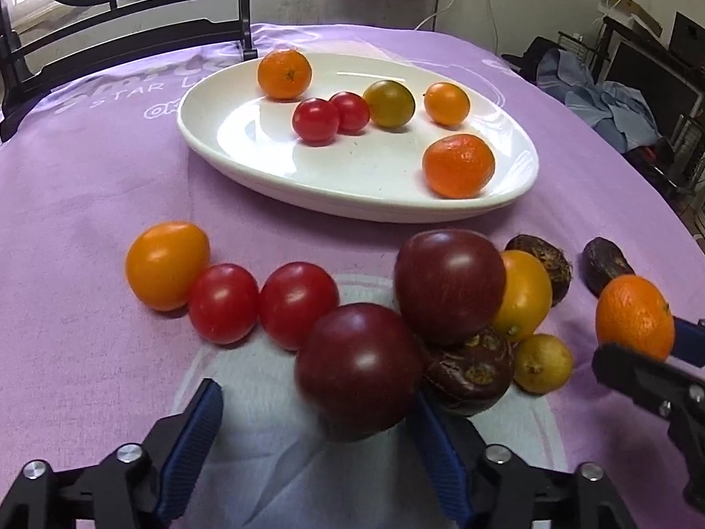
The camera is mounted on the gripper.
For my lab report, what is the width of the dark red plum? Roughly 4 cm.
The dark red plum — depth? Roughly 9 cm.
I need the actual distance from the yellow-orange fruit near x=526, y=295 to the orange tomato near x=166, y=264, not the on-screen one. Roughly 14 cm.
